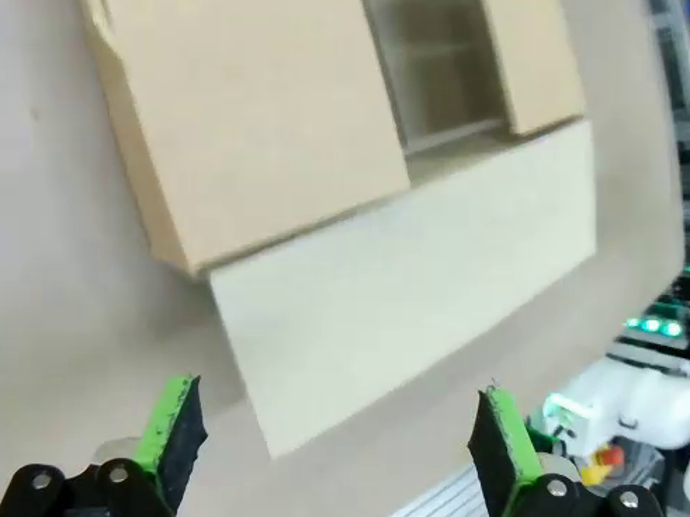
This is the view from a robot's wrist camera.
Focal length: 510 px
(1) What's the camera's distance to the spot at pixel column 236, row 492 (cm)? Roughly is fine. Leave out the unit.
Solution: 37
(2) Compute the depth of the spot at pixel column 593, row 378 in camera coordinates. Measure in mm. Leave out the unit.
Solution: 737
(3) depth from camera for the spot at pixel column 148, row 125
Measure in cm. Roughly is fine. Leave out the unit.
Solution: 21
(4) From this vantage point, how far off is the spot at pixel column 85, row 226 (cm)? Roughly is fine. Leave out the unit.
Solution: 30
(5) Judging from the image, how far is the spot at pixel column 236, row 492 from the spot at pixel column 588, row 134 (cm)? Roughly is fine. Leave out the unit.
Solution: 41
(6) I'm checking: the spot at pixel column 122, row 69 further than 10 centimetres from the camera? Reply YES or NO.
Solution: YES.
